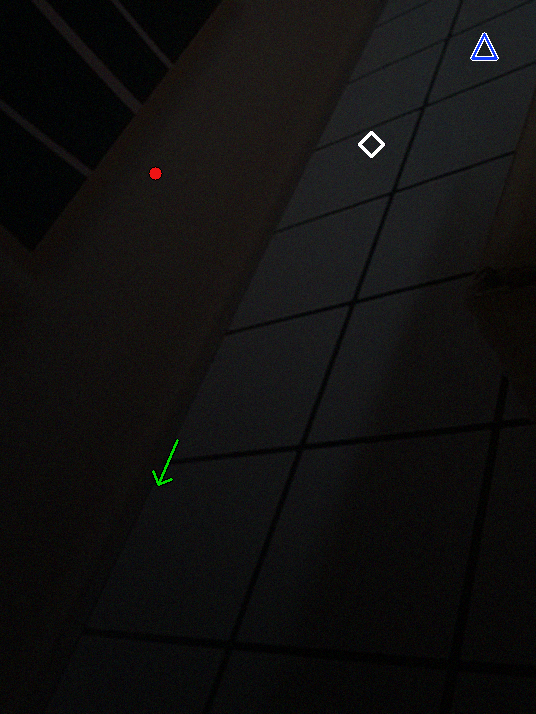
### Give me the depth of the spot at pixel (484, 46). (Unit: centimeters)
Somewhere near 53.2 cm.

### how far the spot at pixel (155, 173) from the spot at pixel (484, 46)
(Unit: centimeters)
I'd say 25.8 cm.

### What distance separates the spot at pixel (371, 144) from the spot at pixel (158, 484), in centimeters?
Roughly 29.4 cm in a straight line.

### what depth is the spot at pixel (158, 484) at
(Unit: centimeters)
39.6 cm or so.

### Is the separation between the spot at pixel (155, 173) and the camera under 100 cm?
Yes

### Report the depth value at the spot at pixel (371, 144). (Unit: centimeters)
Around 53.1 cm.

